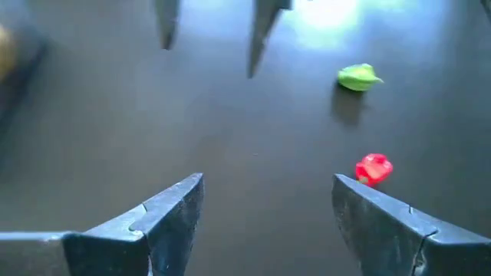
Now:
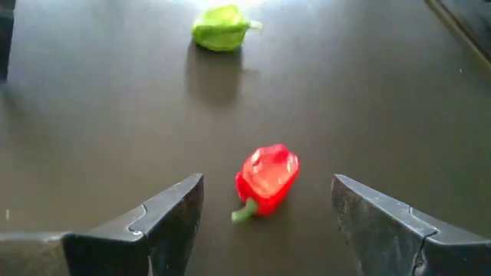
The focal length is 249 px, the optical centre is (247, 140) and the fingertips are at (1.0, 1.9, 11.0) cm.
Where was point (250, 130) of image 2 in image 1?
[362, 143]
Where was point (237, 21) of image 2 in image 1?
[368, 78]
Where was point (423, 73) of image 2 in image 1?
out of view
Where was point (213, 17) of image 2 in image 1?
[354, 71]
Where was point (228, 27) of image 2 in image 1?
[362, 79]
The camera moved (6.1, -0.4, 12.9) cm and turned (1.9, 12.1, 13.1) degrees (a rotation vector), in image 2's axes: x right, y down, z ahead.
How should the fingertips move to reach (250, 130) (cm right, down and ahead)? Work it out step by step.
Same point in image 1: (362, 143)
Lens distortion: small
With the camera's turn undone = (362, 143) rotated by (-1.9, -12.1, -13.1) degrees = (302, 132)
Disparity in x = 302 - 250 = 52 px
Pixels from centre = 302 - 247 = 55 px
Depth = (focal length * move right - pixels from centre * move ahead) / disparity = (249 * 6.1 - 55 * 12.9) / 52 = (1518.9 - 709.5) / 52 = 809.4 / 52 = 15.6 cm
Right of the camera = (x - centre x) * depth / focal length = (250 - 247) * 15.6 / 249 = 0.2 cm
Down from the camera = (y - centre y) * depth / focal length = (130 - 140) * 15.6 / 249 = -0.6 cm
From the fingertips = (right, down, depth) - fingertips = (0.2, -0.6, 15.6) - (1.0, 1.9, 11.0) = (-0.8, -2.5, 4.6) cm
If I closed now, would that point be between the fingertips? no
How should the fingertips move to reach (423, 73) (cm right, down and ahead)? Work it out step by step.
Same point in image 1: out of view, so can't triangulate
Estimated depth ~ 20.6 cm
Right of the camera ~ 14.7 cm
Down from the camera ~ -5.7 cm
From the fingertips = (right, down, depth) - fingertips = (14.7, -5.7, 20.6) - (1.0, 1.9, 11.0) = (13.7, -7.6, 9.6) cm
If I closed now, would that point be between the fingertips? no
